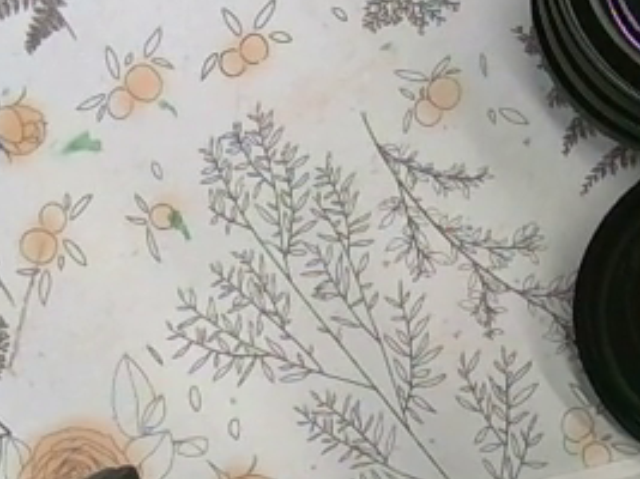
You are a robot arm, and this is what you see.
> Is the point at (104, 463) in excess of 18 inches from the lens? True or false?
False
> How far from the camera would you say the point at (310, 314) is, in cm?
Approximately 28.3 centimeters
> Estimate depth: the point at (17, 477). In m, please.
Approximately 0.296 meters
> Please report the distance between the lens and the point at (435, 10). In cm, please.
Approximately 29.1 centimeters
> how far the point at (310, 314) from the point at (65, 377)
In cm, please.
Approximately 8.0 centimeters
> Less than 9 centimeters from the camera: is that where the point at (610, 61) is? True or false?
False
